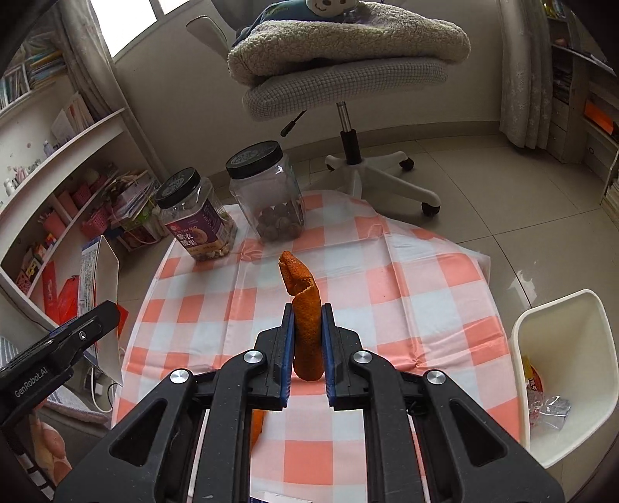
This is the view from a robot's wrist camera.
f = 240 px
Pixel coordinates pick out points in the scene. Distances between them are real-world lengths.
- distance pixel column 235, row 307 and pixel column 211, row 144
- 113.7 cm
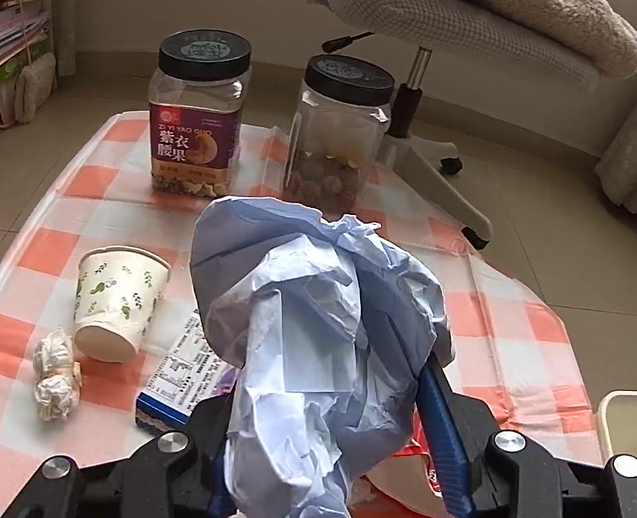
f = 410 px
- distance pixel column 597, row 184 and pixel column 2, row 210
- 200.0 cm
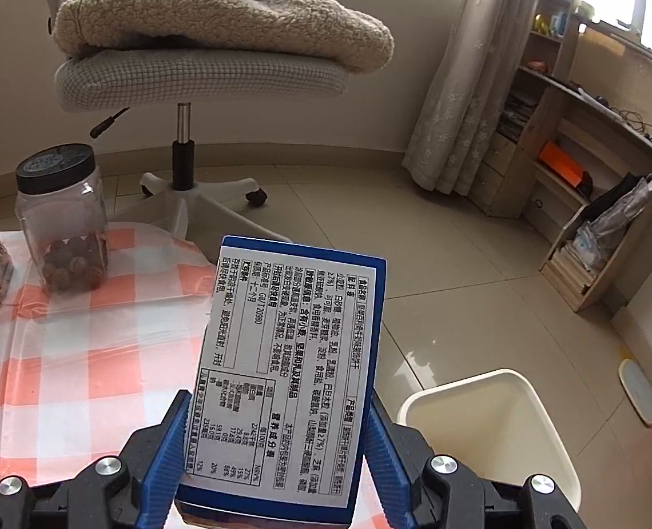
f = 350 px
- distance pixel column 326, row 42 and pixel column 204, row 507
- 58.9 cm
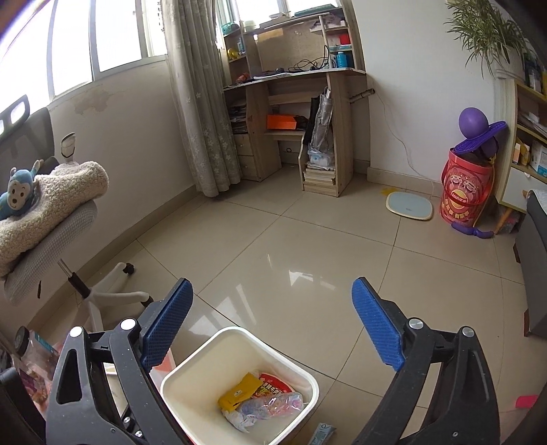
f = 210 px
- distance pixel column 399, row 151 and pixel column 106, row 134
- 176.1 cm
